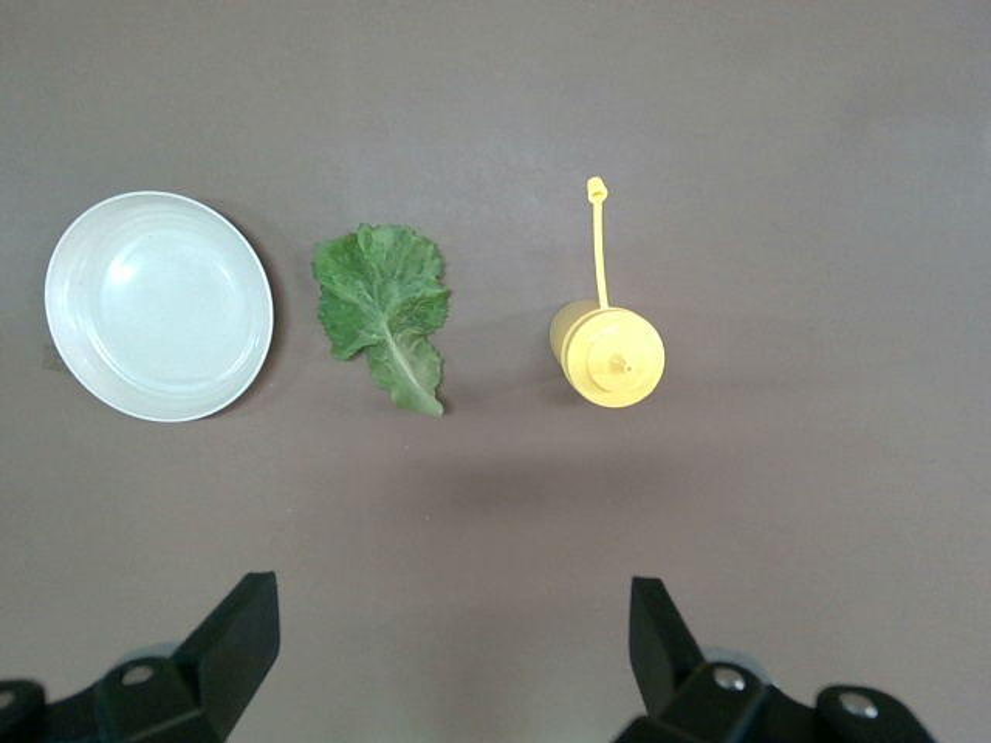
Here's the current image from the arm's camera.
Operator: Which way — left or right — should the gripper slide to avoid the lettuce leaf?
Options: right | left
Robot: right
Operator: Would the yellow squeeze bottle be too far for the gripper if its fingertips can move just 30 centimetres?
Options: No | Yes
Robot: No
